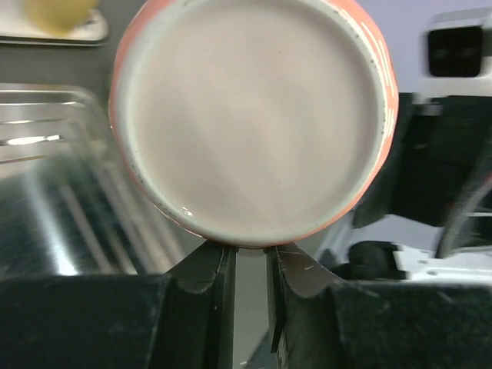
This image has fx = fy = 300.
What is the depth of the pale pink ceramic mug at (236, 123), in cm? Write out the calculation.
Physical size ≈ 8.0 cm
Endpoints: (111, 123), (394, 123)
Apparent size = 394 - 111 = 283 px
Distance from the camera = focal length · physical size / apparent size = 300 · 8.0 / 283 = 8.5 cm
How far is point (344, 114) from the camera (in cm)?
8.2
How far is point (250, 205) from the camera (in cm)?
9.1
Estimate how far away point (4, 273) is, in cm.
25.4
